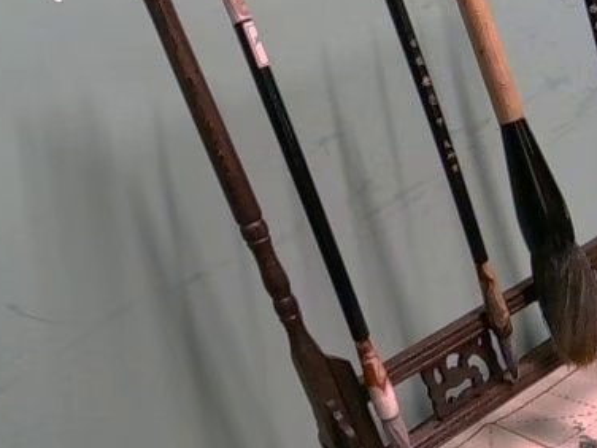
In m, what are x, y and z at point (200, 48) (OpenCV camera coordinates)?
(-0.077, -0.137, 0.494)

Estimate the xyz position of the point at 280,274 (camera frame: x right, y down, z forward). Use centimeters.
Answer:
(-1.1, 3.0, 37.1)

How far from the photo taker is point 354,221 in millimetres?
551

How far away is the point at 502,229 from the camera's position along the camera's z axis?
61.9 centimetres

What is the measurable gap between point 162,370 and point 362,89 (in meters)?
0.29

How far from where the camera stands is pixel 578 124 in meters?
0.65

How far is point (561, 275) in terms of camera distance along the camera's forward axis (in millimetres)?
425

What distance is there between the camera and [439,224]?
1.918ft

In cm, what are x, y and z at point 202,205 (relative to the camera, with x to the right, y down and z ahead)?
(-7.9, -1.4, 50.8)

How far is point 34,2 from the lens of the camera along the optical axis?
0.46 metres

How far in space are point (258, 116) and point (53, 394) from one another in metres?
0.27

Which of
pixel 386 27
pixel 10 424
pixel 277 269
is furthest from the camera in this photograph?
pixel 386 27

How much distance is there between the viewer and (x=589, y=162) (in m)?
0.66

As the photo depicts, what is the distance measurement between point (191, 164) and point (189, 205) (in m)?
0.03

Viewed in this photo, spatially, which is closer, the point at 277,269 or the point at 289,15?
the point at 277,269

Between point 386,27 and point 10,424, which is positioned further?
point 386,27

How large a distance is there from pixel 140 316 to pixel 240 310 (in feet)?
0.28

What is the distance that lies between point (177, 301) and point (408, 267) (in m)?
0.21

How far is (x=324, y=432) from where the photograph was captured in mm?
380

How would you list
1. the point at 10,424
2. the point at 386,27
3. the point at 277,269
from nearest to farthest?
the point at 277,269 < the point at 10,424 < the point at 386,27

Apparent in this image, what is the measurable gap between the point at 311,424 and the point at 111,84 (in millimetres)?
333

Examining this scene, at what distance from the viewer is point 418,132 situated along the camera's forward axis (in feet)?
1.88

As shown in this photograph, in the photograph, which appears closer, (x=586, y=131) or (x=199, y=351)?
(x=199, y=351)
